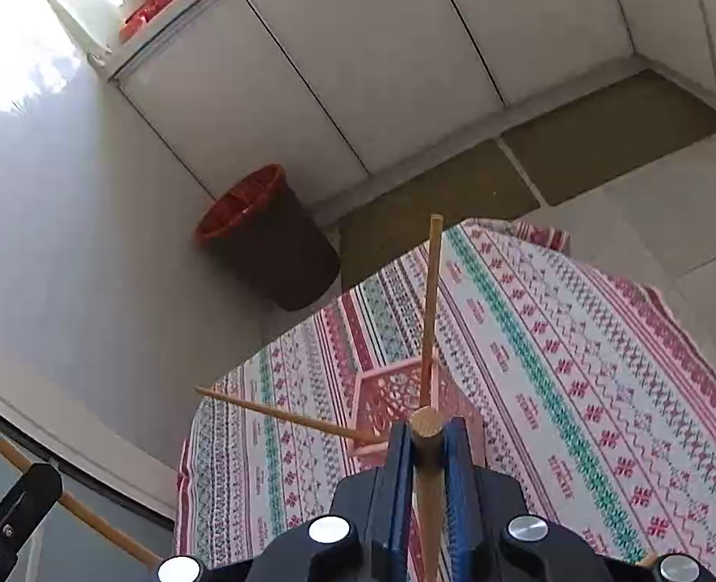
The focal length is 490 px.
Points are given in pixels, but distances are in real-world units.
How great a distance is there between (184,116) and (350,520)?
1262mm

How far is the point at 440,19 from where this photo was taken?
1.015 metres

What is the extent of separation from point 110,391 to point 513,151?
1.059 m

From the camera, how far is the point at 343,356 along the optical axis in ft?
1.917

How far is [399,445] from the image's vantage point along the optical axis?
10.7 cm

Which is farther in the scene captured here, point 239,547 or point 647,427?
point 239,547

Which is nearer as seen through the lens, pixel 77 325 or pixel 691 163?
pixel 77 325

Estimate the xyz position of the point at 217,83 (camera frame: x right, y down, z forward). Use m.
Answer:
(-0.362, -0.513, 1.104)

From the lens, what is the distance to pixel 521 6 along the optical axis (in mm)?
983

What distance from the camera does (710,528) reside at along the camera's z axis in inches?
9.50

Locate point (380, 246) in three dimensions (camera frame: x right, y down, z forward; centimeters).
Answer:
(5.4, -10.9, 120.6)

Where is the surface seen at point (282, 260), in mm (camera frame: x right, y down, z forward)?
(-177, -72, 1129)

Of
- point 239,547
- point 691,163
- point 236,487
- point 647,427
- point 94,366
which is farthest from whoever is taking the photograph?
point 691,163

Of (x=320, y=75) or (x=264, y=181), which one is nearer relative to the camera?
(x=320, y=75)

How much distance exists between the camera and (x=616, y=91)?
1090 mm

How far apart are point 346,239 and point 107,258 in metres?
0.652

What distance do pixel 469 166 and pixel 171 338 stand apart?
0.839 m

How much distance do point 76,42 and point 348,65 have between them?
2.359 feet

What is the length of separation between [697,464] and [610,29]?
1.155m

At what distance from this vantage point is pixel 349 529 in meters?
0.078

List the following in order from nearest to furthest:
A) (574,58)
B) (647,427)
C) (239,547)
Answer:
(647,427) < (239,547) < (574,58)

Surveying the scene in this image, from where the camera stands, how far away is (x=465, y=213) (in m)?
1.104

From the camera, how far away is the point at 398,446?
0.349ft
